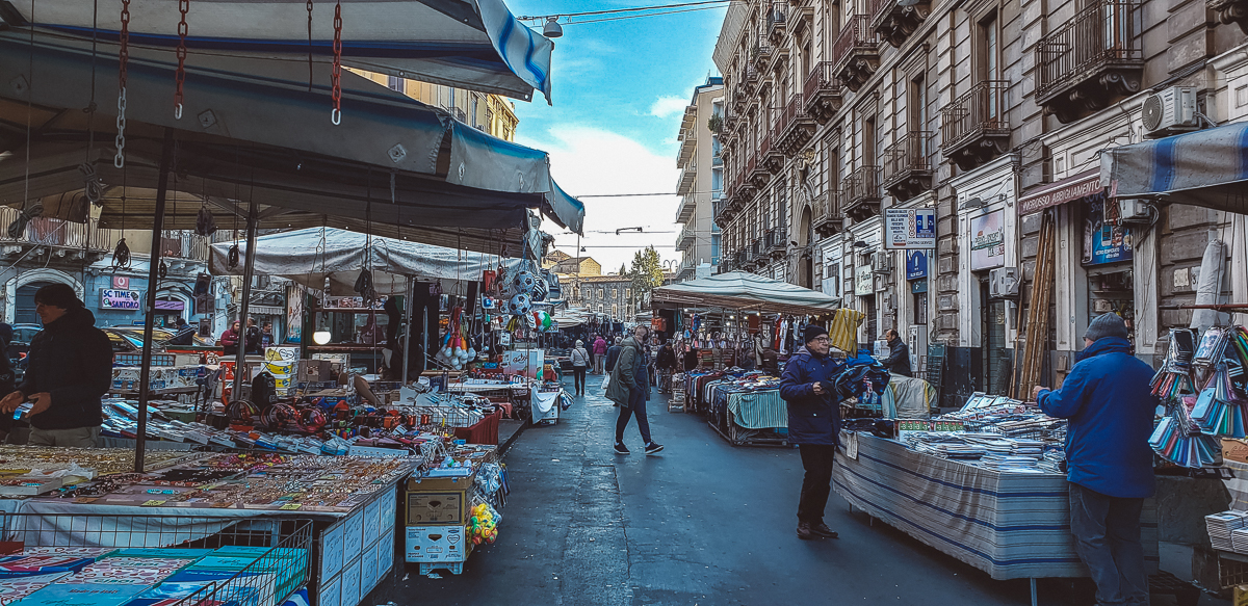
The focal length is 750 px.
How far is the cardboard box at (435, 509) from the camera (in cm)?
493.8
